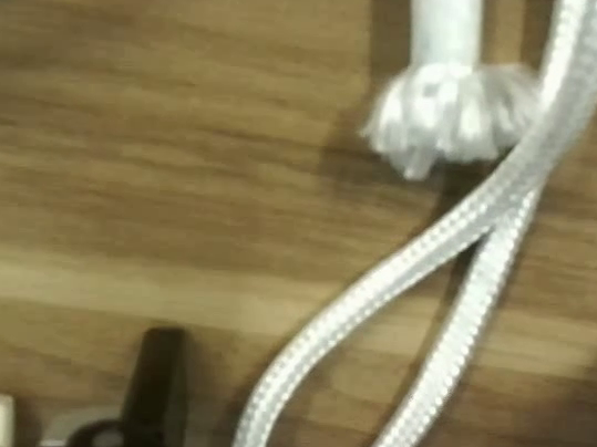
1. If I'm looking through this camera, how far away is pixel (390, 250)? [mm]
152
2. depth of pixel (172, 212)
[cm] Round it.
15
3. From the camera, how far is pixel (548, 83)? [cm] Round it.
14
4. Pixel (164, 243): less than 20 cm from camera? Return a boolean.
true
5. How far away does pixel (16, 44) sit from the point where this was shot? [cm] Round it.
14
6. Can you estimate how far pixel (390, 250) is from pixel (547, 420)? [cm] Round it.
5
